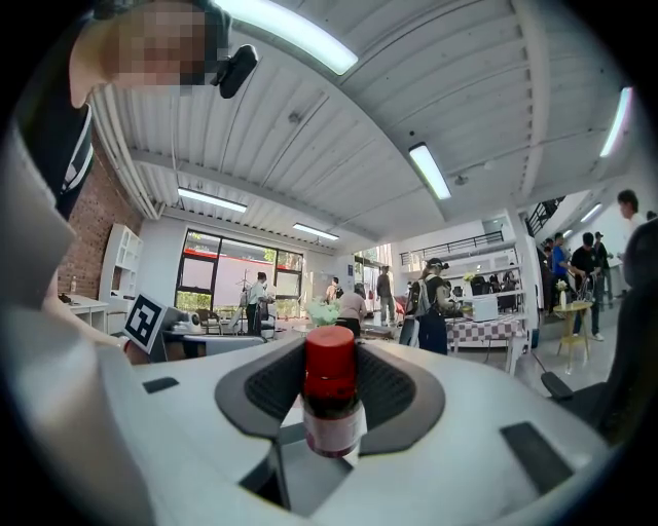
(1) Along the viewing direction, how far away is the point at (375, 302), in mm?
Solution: Around 5453 mm.
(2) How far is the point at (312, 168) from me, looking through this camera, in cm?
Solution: Around 212.7 cm.
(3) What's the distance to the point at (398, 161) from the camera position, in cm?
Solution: Around 187.2 cm.
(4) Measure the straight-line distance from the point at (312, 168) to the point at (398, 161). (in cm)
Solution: Around 125.9 cm.
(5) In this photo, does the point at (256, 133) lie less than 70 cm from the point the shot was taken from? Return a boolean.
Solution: False
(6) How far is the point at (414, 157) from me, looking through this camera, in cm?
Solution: Around 139.9 cm.
